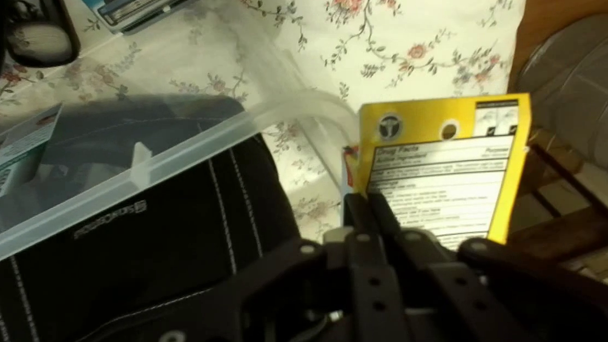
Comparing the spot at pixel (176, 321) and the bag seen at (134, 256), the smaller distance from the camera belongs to the spot at pixel (176, 321).
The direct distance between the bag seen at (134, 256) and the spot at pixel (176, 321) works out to 297 mm.
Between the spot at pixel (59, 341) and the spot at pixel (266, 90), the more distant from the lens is the spot at pixel (266, 90).
